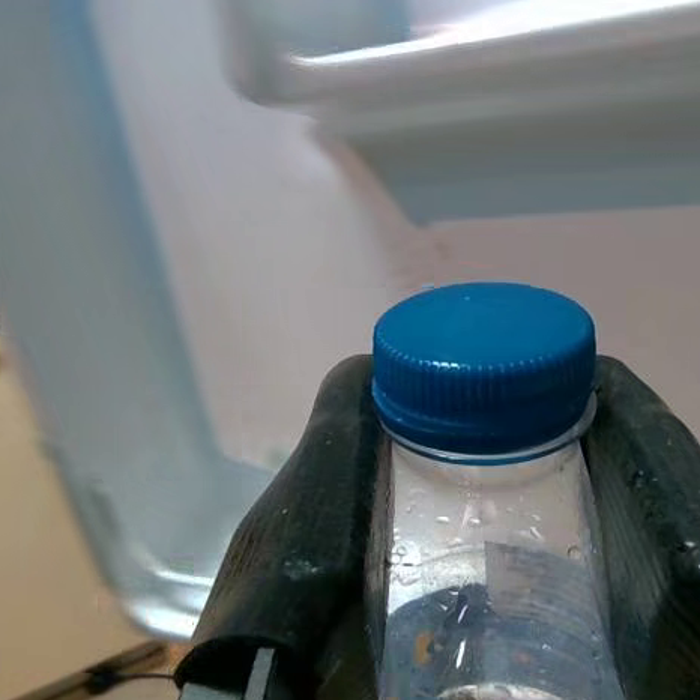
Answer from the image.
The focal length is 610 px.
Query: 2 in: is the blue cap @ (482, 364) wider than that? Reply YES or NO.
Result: NO.
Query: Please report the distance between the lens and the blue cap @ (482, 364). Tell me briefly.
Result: The blue cap @ (482, 364) sits 6.8 cm from the camera.
